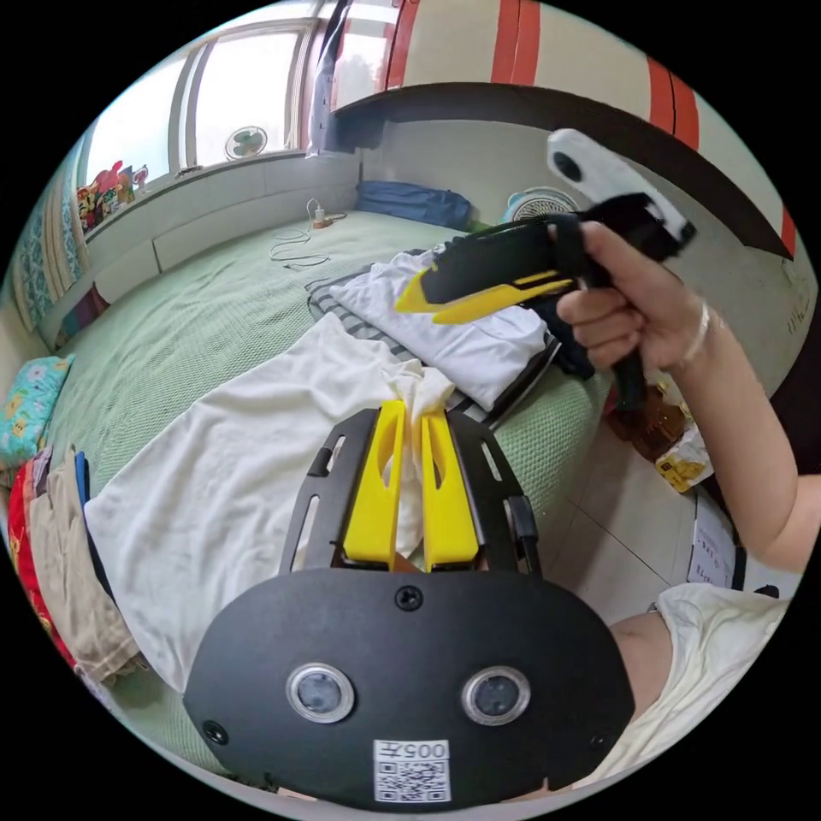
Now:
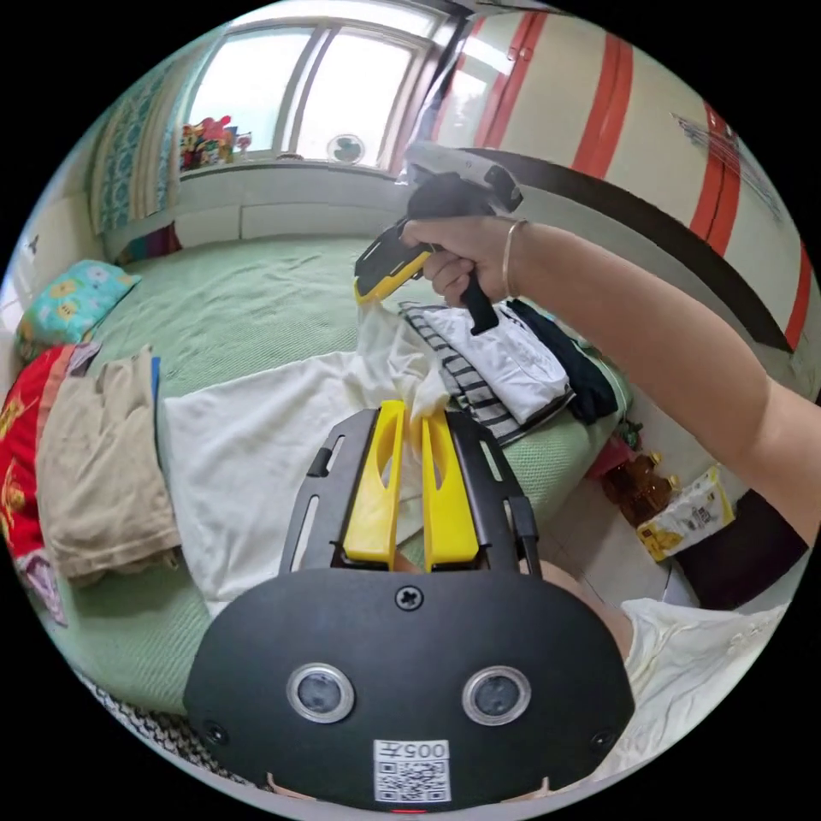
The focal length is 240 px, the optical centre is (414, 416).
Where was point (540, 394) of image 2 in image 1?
[509, 359]
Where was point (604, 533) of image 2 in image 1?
[621, 475]
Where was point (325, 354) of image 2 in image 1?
[215, 389]
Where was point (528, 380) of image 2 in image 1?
[488, 343]
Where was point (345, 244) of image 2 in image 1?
[268, 237]
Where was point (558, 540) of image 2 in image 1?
[574, 501]
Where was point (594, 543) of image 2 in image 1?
[613, 493]
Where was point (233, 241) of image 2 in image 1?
[154, 277]
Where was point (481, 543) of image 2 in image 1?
on the gripper
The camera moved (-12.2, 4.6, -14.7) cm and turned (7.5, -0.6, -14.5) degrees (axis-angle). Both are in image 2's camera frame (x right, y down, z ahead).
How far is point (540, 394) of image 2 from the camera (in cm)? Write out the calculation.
Same point in image 1: (509, 359)
Lens distortion: too large to triangulate
Estimated depth ≈ 49.2 cm
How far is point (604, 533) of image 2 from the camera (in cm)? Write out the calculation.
Same point in image 1: (621, 475)
Lens distortion: too large to triangulate
Estimated depth ≈ 107.2 cm
